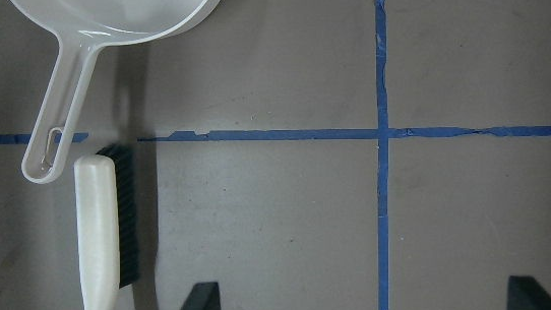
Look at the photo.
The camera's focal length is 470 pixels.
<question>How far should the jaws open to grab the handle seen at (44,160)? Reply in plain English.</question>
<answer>roughly 30 mm</answer>
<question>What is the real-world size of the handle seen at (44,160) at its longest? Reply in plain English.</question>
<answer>I'd put the handle seen at (44,160) at 127 mm.</answer>
